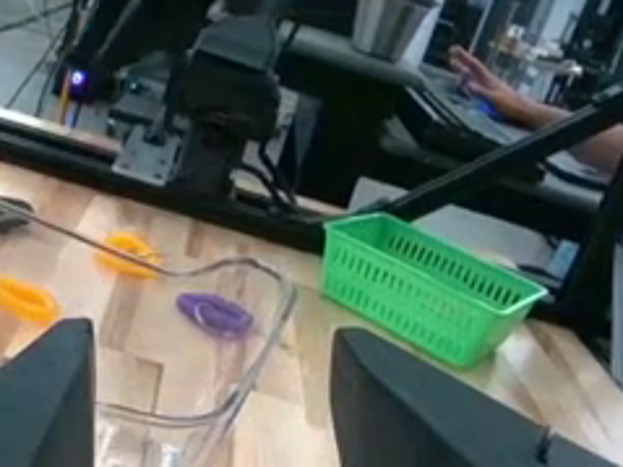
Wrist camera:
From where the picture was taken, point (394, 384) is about 9.1 centimetres away.
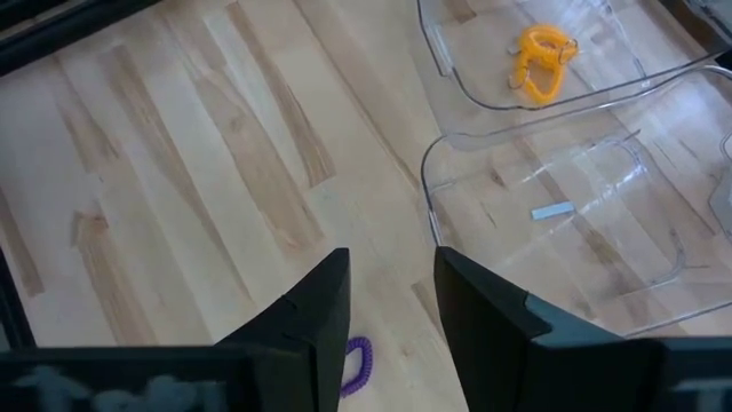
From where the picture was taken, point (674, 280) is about 34.2 centimetres away.
